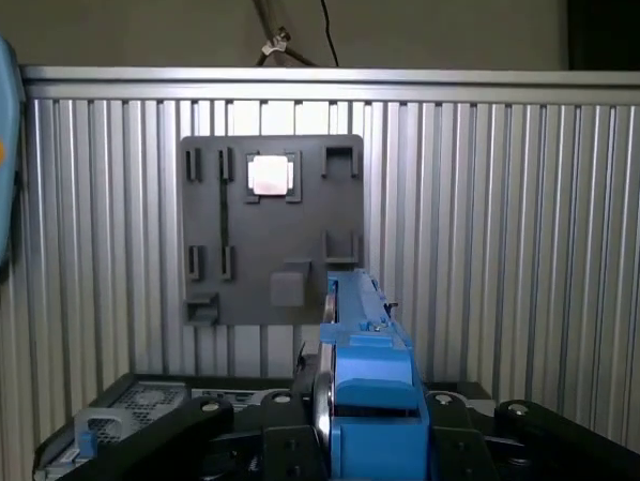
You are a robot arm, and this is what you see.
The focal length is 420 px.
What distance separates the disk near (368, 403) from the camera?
approximately 0.095 m

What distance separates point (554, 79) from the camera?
approximately 0.471 m

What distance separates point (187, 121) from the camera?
approximately 0.480 m

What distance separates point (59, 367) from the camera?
approximately 0.503 m

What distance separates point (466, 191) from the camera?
approximately 0.483 m

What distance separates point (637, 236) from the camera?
approximately 0.486 m

